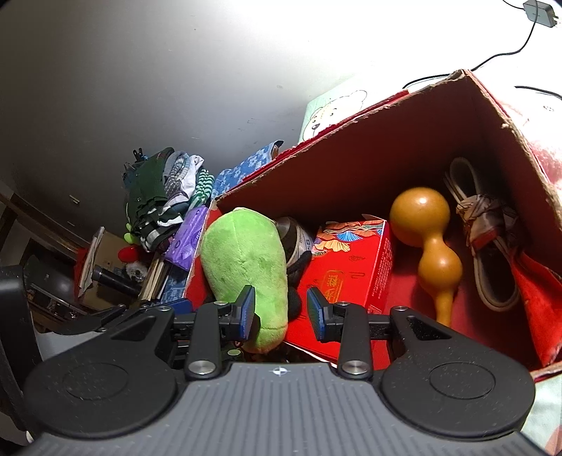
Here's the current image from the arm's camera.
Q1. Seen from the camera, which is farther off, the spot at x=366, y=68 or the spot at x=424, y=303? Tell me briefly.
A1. Looks like the spot at x=366, y=68.

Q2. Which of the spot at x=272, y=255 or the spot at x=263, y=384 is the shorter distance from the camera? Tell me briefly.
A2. That would be the spot at x=263, y=384.

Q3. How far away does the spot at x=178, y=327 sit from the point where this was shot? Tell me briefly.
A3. The depth is 87 millimeters.

